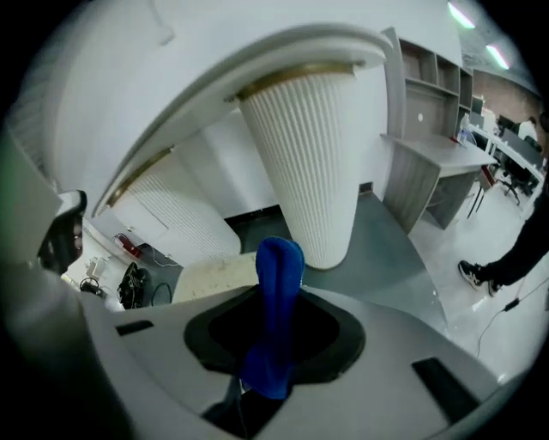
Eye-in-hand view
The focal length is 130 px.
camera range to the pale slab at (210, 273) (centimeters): 29.8
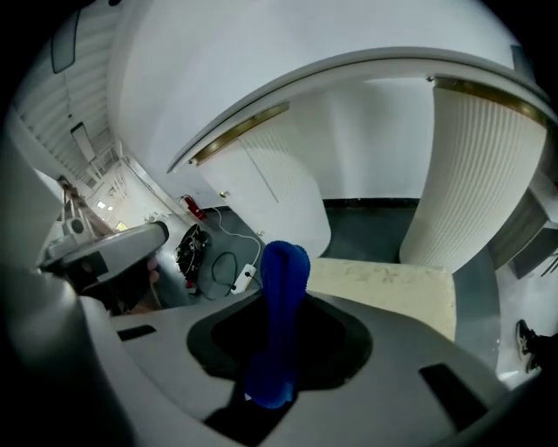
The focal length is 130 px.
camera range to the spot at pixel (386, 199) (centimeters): 69.6
